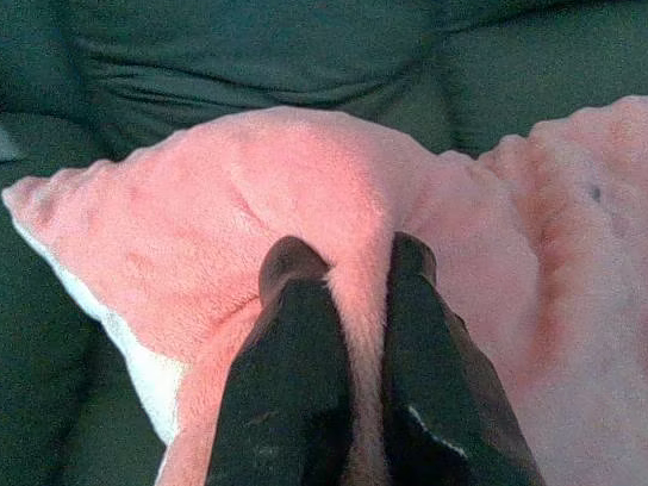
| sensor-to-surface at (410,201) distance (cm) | 12.6 |
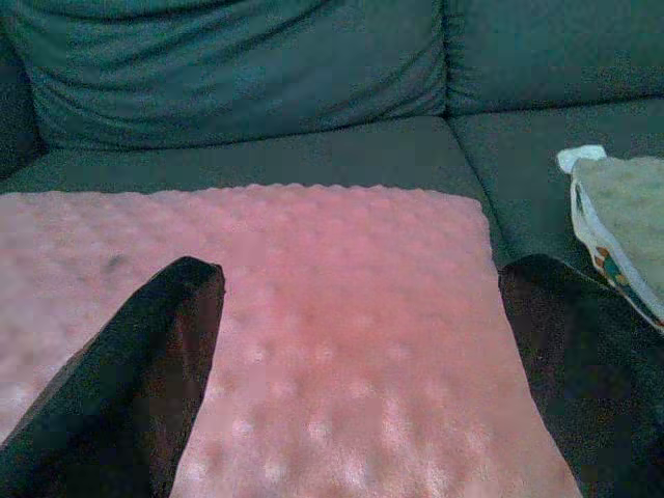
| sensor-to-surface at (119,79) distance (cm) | 44.5 |
